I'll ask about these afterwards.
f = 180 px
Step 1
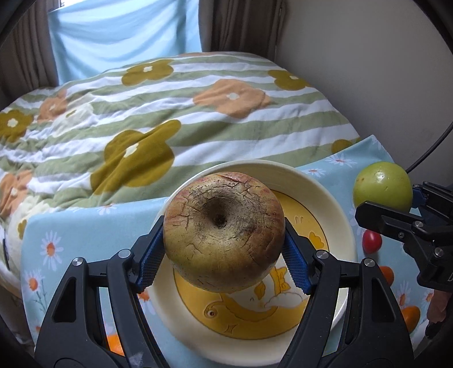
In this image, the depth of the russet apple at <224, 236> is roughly 3.0 in.
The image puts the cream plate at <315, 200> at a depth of 7.0 in.
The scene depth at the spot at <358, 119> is 26.1 in.
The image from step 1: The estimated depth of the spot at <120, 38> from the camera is 28.2 in.
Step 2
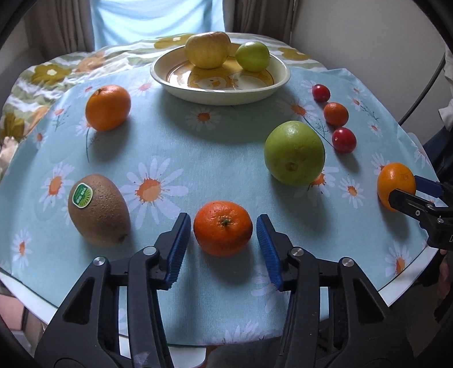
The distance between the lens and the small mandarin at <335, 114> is 7.1 in.
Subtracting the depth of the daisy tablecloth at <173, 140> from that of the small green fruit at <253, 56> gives 1.4 in.
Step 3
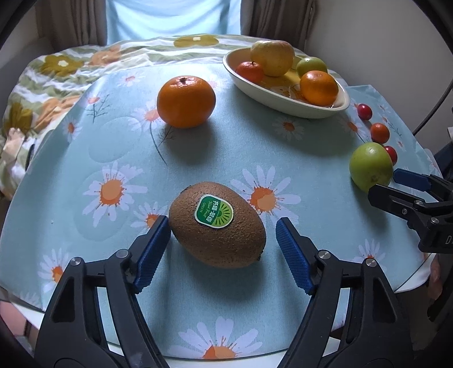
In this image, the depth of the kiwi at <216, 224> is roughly 3.7 in.
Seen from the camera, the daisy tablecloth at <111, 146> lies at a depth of 6.2 in.
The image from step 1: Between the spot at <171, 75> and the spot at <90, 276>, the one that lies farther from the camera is the spot at <171, 75>.
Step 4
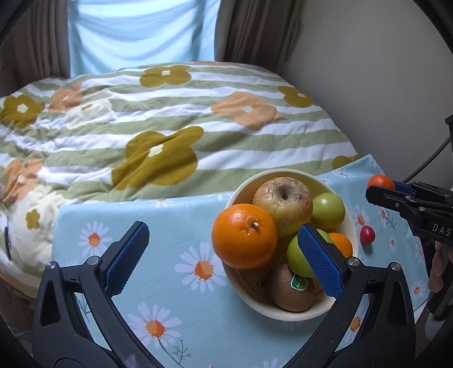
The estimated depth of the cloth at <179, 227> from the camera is 8.2 in.
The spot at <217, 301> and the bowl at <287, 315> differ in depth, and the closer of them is the bowl at <287, 315>.
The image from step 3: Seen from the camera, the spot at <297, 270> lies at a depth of 3.0 in.
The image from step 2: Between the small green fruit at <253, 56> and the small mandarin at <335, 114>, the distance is 5.6 in.
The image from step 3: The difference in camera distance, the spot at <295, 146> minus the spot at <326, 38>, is -24.0 in.
